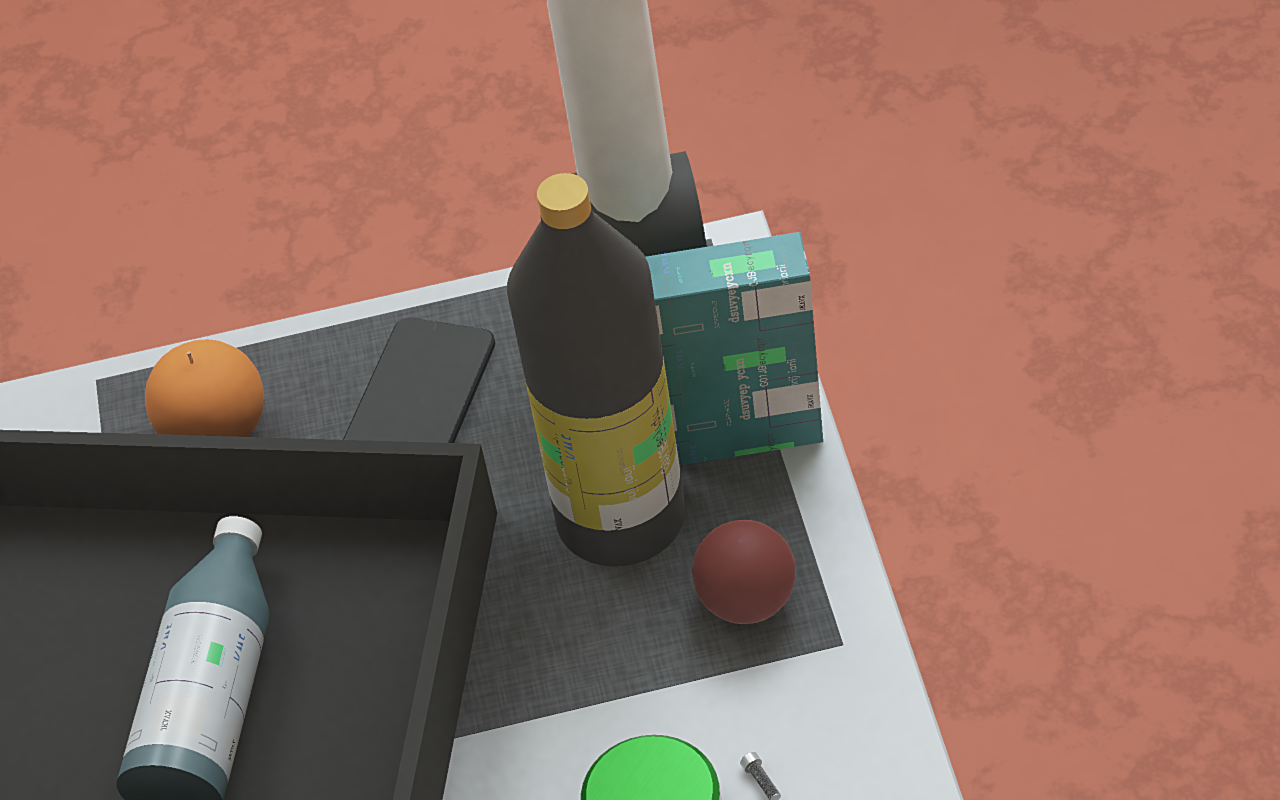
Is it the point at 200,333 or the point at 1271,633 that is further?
the point at 200,333

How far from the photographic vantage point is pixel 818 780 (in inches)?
64.74

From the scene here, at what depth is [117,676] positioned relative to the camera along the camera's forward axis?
1.745 meters

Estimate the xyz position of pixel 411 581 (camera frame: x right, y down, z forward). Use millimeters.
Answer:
(-152, 121, 1770)

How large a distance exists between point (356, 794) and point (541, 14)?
65.67 inches

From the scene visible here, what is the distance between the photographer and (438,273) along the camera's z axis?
9.594 feet

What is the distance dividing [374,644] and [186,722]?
0.498ft

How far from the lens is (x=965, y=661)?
2.530 metres

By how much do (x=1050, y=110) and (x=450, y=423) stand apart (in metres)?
1.329

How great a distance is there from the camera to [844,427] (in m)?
2.727

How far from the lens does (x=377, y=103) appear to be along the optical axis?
310.8cm

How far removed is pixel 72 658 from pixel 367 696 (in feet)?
0.672

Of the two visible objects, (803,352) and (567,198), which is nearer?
(567,198)

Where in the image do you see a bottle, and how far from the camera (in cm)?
(596, 381), 161.9 cm

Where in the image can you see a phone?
(422, 383)

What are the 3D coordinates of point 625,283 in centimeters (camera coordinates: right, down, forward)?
(-0.9, -6.9, 158.8)

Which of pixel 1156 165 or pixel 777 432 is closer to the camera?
pixel 777 432

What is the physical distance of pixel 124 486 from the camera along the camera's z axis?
1.813 meters

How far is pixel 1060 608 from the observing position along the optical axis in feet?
8.391
